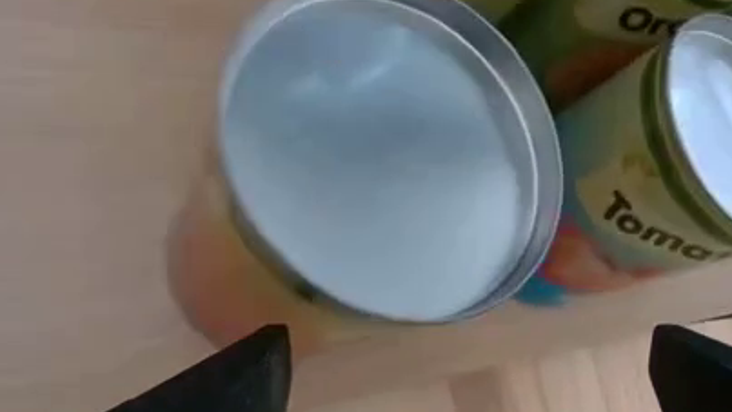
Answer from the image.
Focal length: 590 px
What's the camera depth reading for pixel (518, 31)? It's roughly 214mm from the lens.
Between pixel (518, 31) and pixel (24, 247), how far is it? The distance is about 171mm.
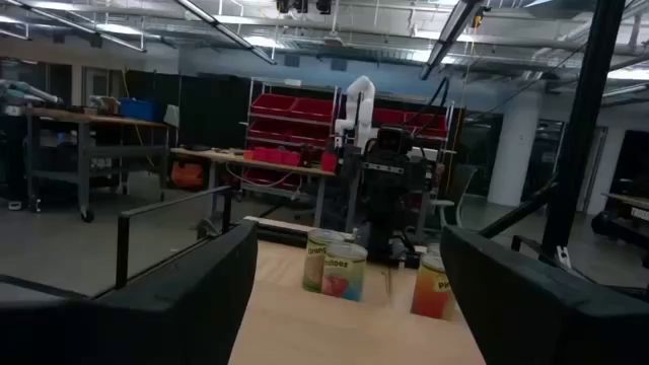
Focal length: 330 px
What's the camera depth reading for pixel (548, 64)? It's roughly 4354mm from the lens.
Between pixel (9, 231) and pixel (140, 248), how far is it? The distance is about 1162mm.
